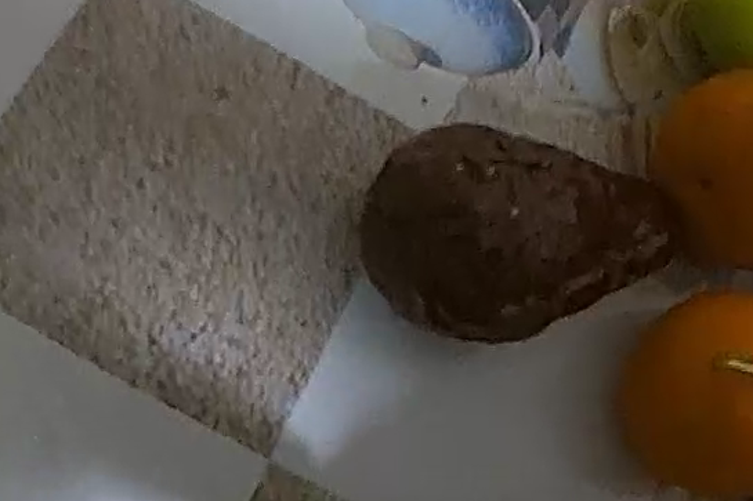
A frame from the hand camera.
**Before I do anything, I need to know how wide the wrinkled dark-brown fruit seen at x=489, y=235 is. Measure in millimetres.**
30 millimetres.

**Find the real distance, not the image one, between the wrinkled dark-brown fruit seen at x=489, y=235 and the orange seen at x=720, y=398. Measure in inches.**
1.7 inches.

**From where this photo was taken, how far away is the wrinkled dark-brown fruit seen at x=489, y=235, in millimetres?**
113 millimetres.

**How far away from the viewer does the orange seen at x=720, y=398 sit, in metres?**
0.127 metres.

